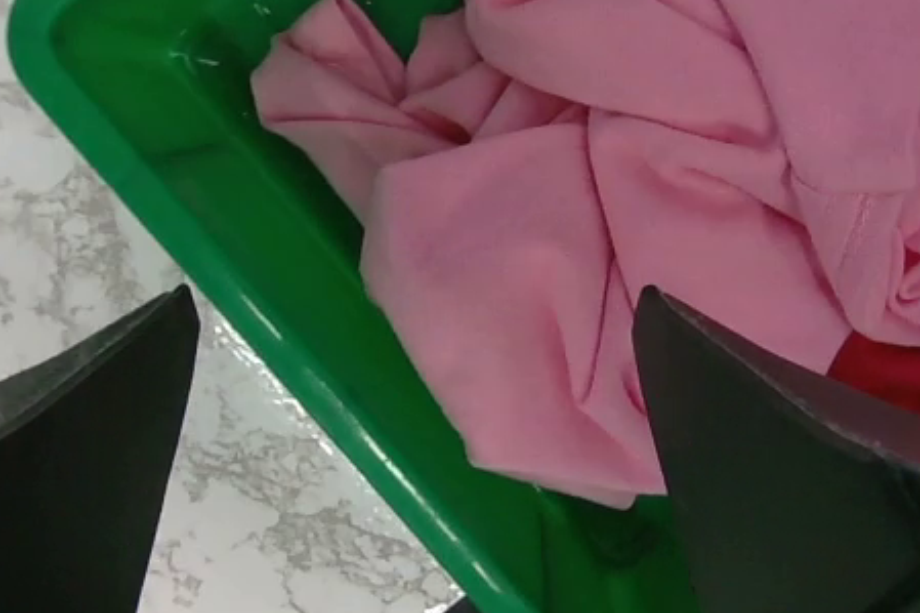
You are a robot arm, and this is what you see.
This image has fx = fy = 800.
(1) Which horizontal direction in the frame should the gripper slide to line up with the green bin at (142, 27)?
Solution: left
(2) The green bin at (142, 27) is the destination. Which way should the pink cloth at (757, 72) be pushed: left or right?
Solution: left
